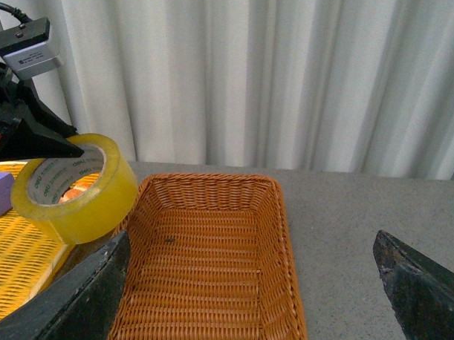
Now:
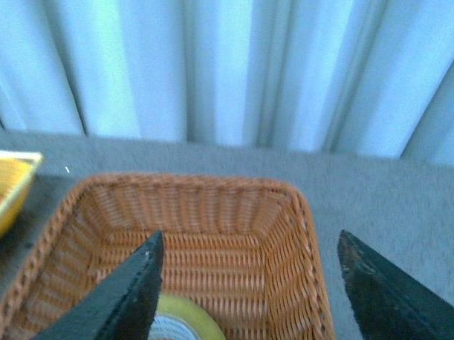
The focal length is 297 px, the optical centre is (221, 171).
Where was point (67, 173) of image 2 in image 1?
hidden
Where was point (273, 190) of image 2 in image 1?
[260, 181]
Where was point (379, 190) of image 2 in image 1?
[335, 190]
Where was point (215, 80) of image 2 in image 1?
[224, 122]
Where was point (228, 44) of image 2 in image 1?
[233, 100]
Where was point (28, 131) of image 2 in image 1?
hidden
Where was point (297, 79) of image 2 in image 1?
[278, 120]
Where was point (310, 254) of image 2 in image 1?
[279, 208]
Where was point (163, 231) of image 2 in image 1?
[194, 209]
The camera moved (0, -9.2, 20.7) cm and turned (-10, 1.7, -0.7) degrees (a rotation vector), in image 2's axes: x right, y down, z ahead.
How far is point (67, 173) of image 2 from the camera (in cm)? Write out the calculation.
In image 1: hidden, so can't triangulate
Depth by eye: about 40.9 cm
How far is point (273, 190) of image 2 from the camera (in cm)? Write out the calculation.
In image 1: (260, 181)
Lens distortion: small
Without the rotation = (260, 181) rotated by (10, -1.7, 0.7) degrees = (252, 129)
Disparity in y = 129 - 190 = -61 px
Pixels from centre = 129 - 171 = -42 px
Depth = (focal length * move down - pixels from centre * move ahead) / disparity = (297 * (-9.2) - (-42) * 20.7) / (-61) = (-2732.4 - (-869.4)) / (-61) = -1863 / (-61) = 30.5 cm
